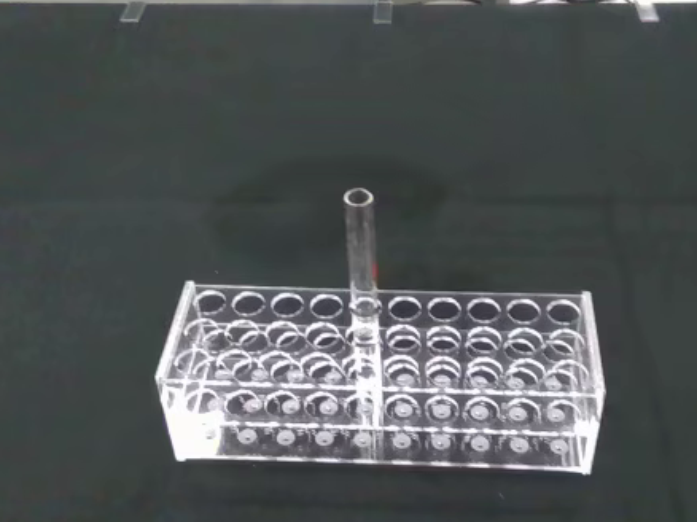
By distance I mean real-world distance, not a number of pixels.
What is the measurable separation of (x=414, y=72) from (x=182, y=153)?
0.24 m

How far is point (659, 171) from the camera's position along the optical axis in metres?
0.80

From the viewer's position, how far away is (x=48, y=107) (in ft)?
2.97

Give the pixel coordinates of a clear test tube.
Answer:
(358,261)

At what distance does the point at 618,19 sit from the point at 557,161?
26.3cm

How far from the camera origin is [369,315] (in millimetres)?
587

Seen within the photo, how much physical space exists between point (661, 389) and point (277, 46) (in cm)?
53.6

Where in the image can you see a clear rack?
(381,374)

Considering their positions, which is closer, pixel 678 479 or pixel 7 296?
pixel 678 479

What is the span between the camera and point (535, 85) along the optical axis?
2.983ft

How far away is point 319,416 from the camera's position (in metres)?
0.59

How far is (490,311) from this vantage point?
595 mm

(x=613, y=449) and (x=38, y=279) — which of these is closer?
(x=613, y=449)

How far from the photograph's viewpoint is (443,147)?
0.84m

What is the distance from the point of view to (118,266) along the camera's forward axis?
737 mm

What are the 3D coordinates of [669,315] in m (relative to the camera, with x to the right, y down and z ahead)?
(0.225, 0.039, 0.675)

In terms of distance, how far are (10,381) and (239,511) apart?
19.2 cm

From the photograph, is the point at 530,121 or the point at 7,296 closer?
the point at 7,296

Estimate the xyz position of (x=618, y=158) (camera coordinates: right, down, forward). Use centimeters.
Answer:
(22.9, -8.7, 81.7)
